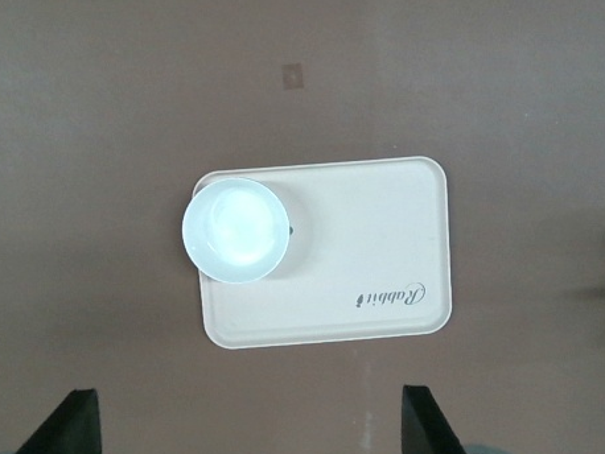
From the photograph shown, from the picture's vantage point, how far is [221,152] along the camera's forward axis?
0.608m

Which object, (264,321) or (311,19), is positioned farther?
(264,321)

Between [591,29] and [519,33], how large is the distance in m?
0.087

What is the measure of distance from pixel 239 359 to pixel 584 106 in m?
0.524

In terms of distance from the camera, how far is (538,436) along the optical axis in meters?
0.675

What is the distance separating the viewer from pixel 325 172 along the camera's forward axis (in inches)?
24.24

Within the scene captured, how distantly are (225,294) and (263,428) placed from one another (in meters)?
0.180

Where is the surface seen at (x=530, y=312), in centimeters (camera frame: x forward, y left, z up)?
(65.4, -28.5, -10.6)

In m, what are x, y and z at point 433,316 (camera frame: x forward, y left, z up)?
(0.646, -0.162, -0.110)

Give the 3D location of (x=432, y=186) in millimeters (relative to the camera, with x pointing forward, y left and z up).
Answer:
(623, -157, 49)

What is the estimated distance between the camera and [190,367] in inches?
25.29

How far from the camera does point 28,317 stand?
0.624m

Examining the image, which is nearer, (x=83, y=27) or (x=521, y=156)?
(x=83, y=27)

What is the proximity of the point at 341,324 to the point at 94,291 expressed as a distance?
307 millimetres

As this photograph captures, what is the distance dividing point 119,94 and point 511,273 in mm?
526

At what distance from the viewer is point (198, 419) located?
2.138ft

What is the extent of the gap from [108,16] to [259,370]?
465 millimetres

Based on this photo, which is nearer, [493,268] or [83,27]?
[83,27]

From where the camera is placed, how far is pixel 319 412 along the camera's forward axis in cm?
65.8

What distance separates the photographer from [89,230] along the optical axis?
0.613 metres

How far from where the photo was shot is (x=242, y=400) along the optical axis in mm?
651
